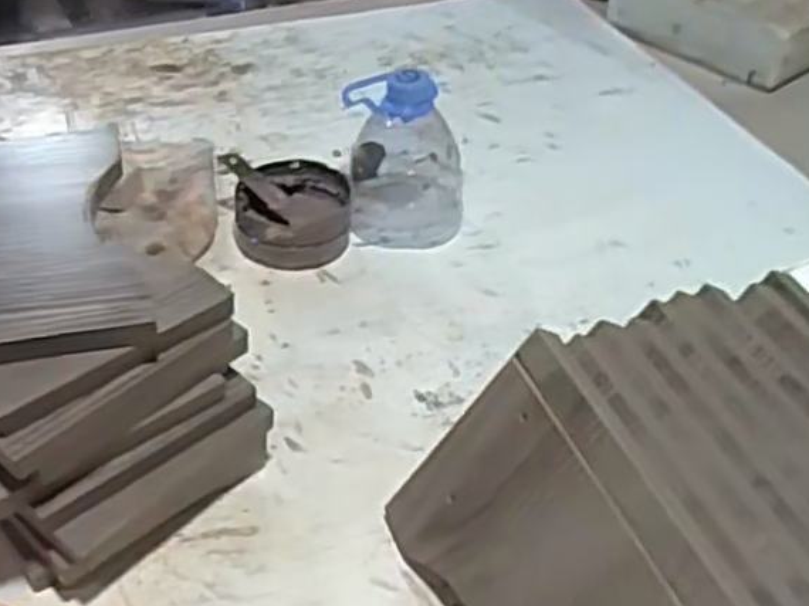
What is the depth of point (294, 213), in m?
0.749
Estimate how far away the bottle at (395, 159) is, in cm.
76.2
